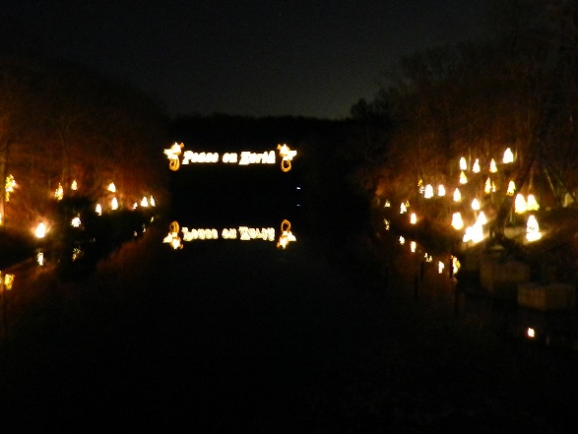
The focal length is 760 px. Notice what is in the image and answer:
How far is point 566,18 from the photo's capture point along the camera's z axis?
12.1m

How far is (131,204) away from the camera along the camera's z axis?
141ft

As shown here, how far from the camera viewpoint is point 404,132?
4155 cm

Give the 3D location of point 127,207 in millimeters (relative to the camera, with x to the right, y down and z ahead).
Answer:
(-9090, -544, 42057)

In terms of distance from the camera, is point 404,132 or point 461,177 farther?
point 404,132

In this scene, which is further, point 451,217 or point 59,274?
point 451,217

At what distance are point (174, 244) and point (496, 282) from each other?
1737 cm

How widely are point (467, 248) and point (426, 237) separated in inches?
444

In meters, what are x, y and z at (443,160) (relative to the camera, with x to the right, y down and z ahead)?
(7.06, -2.60, 35.25)

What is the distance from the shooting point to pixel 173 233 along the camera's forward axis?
39.5 m

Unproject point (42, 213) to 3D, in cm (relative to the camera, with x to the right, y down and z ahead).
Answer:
(-999, -14, 3007)

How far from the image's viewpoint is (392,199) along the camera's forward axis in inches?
1916

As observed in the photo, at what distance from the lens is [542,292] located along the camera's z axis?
17093 millimetres

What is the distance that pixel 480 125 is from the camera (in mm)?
29106

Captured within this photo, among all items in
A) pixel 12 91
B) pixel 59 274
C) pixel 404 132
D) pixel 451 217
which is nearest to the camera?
pixel 59 274

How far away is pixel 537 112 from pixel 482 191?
23.5ft

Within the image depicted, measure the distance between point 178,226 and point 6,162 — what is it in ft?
62.6

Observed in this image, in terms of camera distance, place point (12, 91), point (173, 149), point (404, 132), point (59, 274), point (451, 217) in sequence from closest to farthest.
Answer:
point (59, 274), point (12, 91), point (451, 217), point (404, 132), point (173, 149)

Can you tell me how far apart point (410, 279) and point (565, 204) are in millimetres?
6515

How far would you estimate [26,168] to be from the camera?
29128 mm

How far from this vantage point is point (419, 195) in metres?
39.9

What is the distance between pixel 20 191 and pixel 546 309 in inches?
794
